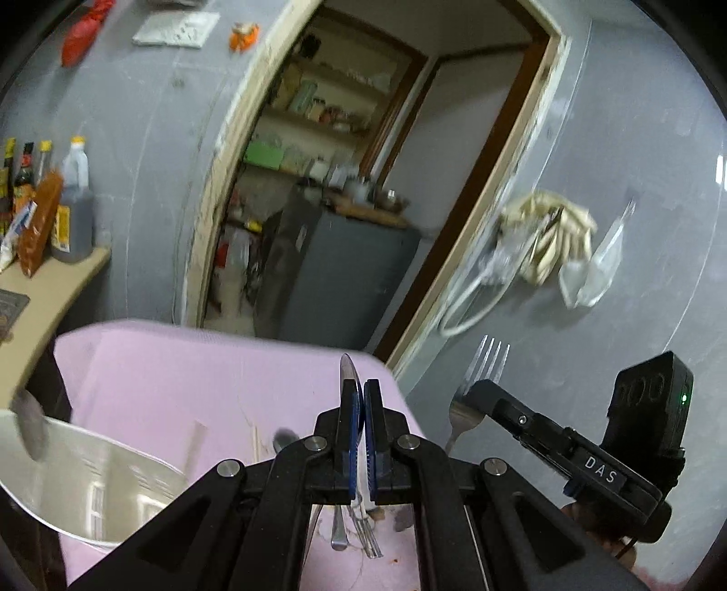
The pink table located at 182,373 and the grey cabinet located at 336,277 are 87.3 cm apart.
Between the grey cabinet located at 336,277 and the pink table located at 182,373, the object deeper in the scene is the grey cabinet.
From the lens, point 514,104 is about 60.7 cm away.
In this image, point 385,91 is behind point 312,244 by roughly 42.4 cm.
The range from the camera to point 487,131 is 90.6 cm.
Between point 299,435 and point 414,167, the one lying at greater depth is point 414,167.
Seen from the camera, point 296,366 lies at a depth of 41.4 cm.
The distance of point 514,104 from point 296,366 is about 99.3 cm.
